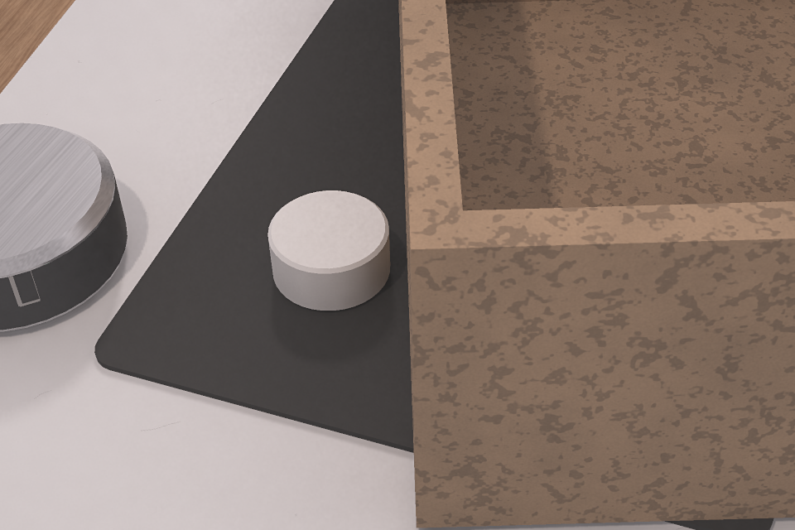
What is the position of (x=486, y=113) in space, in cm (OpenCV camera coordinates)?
(3.8, -6.4, 52.3)

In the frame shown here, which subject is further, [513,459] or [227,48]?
[227,48]

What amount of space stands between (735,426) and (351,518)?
122mm

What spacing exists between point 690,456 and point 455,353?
84 millimetres

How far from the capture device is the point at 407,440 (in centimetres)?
40.6

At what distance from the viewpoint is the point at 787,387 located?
0.337 metres

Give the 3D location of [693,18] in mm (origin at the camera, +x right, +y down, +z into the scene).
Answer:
(137, -114, 570)

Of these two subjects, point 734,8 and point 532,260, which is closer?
point 532,260

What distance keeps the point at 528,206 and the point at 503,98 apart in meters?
0.069

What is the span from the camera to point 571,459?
358mm

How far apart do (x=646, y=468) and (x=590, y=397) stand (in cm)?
3.9

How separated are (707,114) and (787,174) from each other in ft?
0.151

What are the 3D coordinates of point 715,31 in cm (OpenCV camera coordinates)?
(14.5, -10.7, 56.2)

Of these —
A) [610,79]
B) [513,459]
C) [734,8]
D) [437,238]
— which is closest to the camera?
[437,238]

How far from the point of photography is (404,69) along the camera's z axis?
13.75 inches

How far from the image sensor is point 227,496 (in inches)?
15.54

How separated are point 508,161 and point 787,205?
20.4cm

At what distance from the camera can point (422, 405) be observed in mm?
339

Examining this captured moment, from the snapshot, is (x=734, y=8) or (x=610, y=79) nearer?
(x=610, y=79)

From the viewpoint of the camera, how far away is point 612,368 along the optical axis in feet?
1.082

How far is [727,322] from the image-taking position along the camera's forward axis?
318 millimetres

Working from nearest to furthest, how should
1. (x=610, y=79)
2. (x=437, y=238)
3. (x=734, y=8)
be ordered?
(x=437, y=238), (x=610, y=79), (x=734, y=8)

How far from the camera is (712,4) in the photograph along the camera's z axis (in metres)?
0.578
